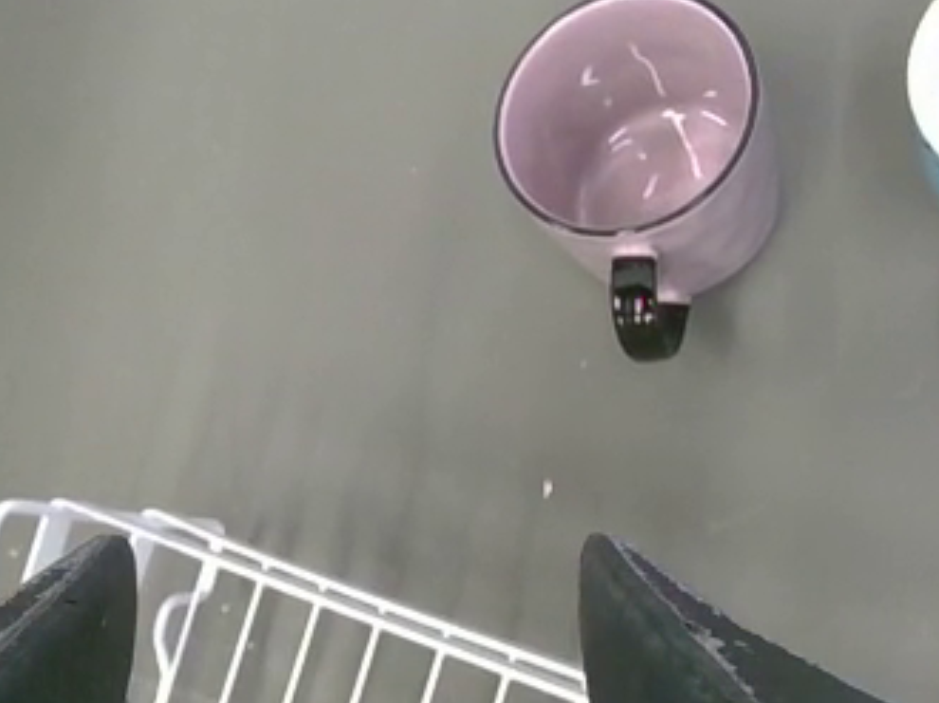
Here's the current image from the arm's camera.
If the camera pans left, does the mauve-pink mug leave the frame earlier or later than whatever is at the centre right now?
Earlier
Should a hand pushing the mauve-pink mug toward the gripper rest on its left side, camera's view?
No
